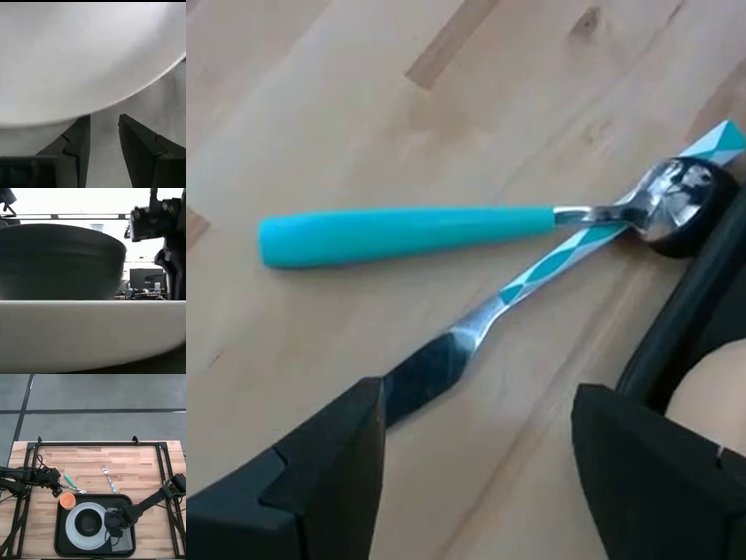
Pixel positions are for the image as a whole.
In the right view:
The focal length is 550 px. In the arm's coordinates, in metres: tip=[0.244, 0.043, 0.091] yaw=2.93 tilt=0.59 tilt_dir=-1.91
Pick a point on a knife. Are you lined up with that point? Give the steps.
Knife: pixel (459, 342)
Spot straight below the gripper: (438, 418)
Offset right in the image ≈ 0.008 m
Offset up in the image ≈ 0.028 m
Image right, in the arm's axes = (cos(yaw), sin(yaw)) = (cos(2.93), sin(2.93)) = (-0.978, 0.210)
Image up, in the arm's axes = (-sin(yaw), cos(yaw)) = (-0.210, -0.978)
Move = offset right × image right + offset up × image up = 0.008 × (-0.978, 0.210) + 0.028 × (-0.210, -0.978) = (-0.014, -0.026) m
New position = tip + move = (0.244, 0.043) + (-0.014, -0.026) = (0.230, 0.017) m
Length of the move = √((-0.014)² + (-0.026)²) = 0.030 m
Lined up (within 0.02 m)? 0.030 ≥ 0.02, so no
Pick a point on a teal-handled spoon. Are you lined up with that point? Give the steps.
Teal-handled spoon: pixel (411, 235)
Spot straight below the gripper: (438, 418)
Offset right in the image ≈ -0.011 m
Offset up in the image ≈ 0.067 m
Image right, in the arm's axes = (cos(yaw), sin(yaw)) = (cos(2.93), sin(2.93)) = (-0.978, 0.210)
Image up, in the arm's axes = (-sin(yaw), cos(yaw)) = (-0.210, -0.978)
Move = offset right × image right + offset up × image up = -0.011 × (-0.978, 0.210) + 0.067 × (-0.210, -0.978) = (-0.003, -0.068) m
New position = tip + move = (0.244, 0.043) + (-0.003, -0.068) = (0.241, -0.025) m
Length of the move = √((-0.003)² + (-0.068)²) = 0.068 m
Lined up (within 0.02 m)? 0.068 ≥ 0.02, so no
